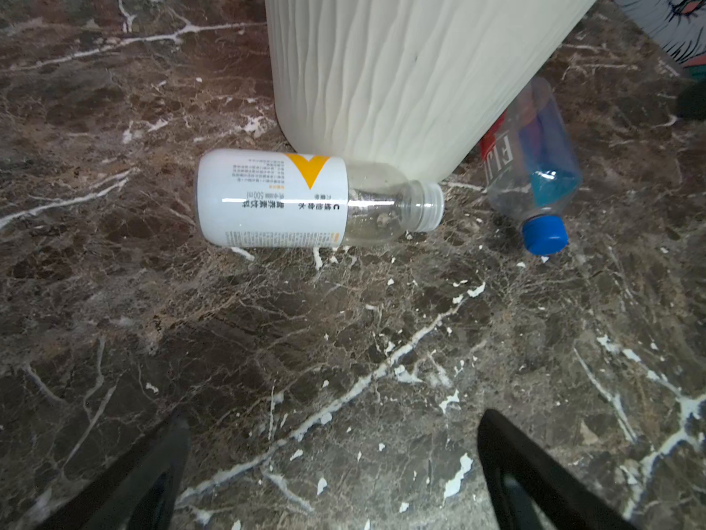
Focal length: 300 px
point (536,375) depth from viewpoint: 26 cm
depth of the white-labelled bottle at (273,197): 20 cm
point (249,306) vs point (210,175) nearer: point (210,175)
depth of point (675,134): 44 cm
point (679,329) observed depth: 30 cm
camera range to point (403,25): 16 cm
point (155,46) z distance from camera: 31 cm
